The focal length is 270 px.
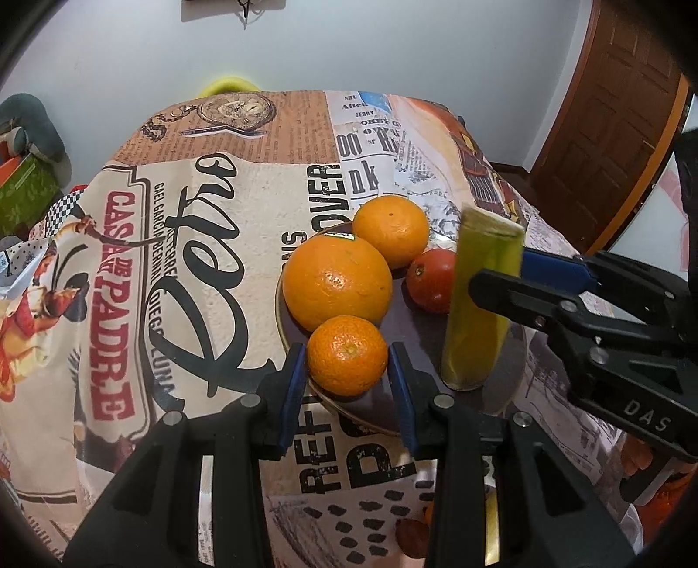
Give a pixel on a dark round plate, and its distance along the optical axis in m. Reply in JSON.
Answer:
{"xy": [511, 385], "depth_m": 0.152}

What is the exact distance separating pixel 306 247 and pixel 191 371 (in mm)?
110

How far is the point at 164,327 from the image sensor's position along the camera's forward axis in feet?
0.51

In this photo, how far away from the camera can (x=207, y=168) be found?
0.840 feet

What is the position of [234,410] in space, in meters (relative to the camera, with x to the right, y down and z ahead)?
(-0.035, 0.040, 0.070)

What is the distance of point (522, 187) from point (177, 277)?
218.9cm

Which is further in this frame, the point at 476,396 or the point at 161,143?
the point at 161,143

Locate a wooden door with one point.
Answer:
(611, 109)

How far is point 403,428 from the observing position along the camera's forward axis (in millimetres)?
79

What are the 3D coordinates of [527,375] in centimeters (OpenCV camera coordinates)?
(14.9, 7.9, 17.9)

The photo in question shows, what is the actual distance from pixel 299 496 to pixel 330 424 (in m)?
0.05

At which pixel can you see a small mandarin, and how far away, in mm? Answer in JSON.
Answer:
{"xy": [348, 361], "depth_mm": 105}

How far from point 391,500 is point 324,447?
5.4cm

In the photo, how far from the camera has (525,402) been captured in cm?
16.4

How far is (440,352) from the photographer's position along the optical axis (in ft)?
0.59

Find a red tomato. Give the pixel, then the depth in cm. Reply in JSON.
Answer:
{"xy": [432, 279], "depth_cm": 18.1}

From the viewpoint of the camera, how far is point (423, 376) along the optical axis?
0.09m

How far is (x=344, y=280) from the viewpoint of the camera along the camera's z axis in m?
0.14

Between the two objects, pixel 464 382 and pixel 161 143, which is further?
pixel 161 143

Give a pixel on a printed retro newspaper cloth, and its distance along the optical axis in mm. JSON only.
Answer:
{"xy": [196, 244], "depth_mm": 202}

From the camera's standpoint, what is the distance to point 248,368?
156 millimetres

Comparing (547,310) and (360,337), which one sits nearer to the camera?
(547,310)
